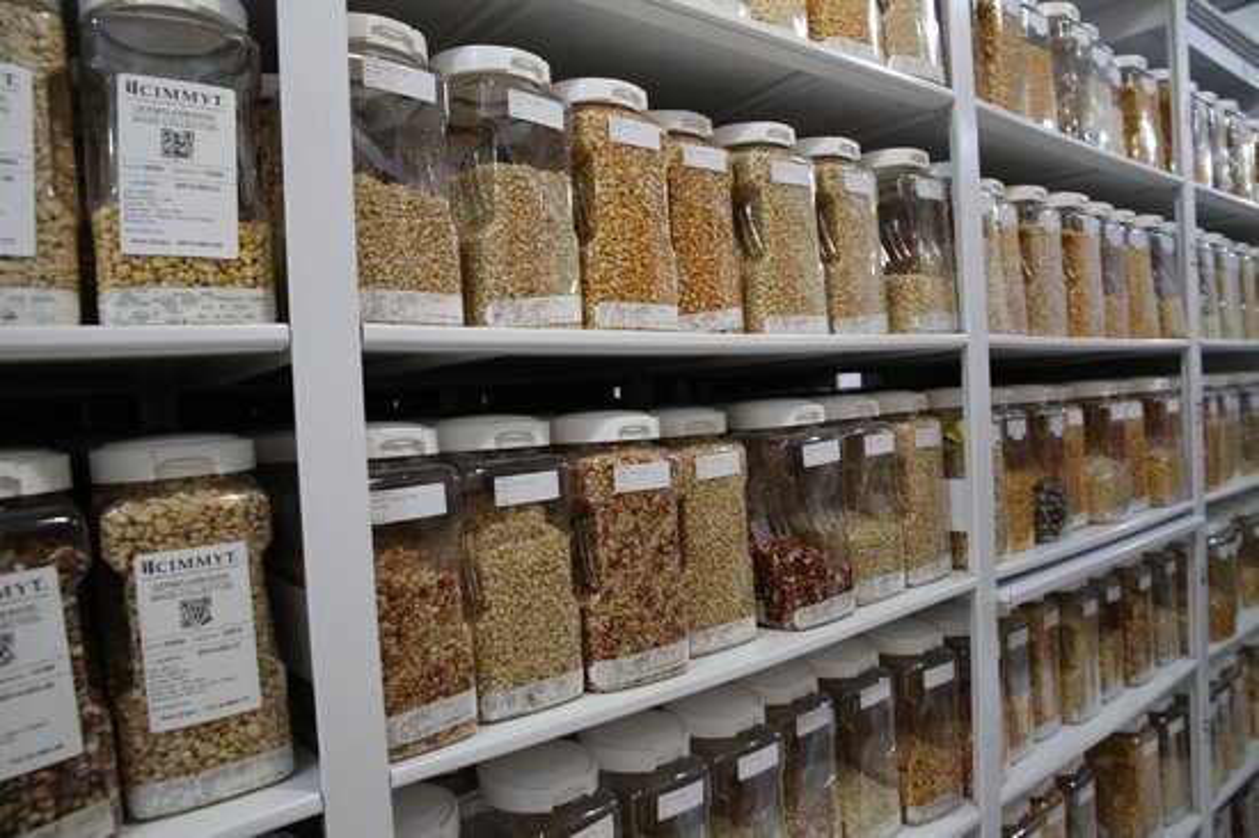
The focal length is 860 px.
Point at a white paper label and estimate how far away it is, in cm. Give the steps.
Location: (198, 635)
Opposite edges: (195, 548), (200, 722)
Size in pixels = sqrt((200 - 195)**2 + (722 - 548)**2) = 174 px
Actual size ~ 12.0 cm
Distance = focal length * actual size / size in pixels = 860 * 12.0 / 174 = 59.3 cm
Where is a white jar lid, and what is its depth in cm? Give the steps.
Location: (170, 459)
Opposite edges: (88, 463), (252, 449)
Size in pixels = sqrt((252 - 88)**2 + (463 - 449)**2) = 165 px
Actual size ~ 11.7 cm
Distance = focal length * actual size / size in pixels = 860 * 11.7 / 165 = 61.0 cm
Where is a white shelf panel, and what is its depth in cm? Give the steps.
Location: (671, 688)
Opposite edges: (392, 775), (974, 582)
Size in pixels = sqrt((974 - 392)**2 + (775 - 582)**2) = 613 px
Actual size ~ 55.7 cm
Distance = focal length * actual size / size in pixels = 860 * 55.7 / 613 = 78.1 cm
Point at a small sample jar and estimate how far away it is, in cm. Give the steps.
Location: (516, 564)
Opposite edges: (497, 415), (534, 710)
Size in pixels = sqrt((534 - 497)**2 + (710 - 415)**2) = 297 px
Actual size ~ 25.9 cm
Distance = focal length * actual size / size in pixels = 860 * 25.9 / 297 = 75.0 cm
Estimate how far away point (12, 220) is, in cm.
55.1
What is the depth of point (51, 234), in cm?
57.0
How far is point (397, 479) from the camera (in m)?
0.69
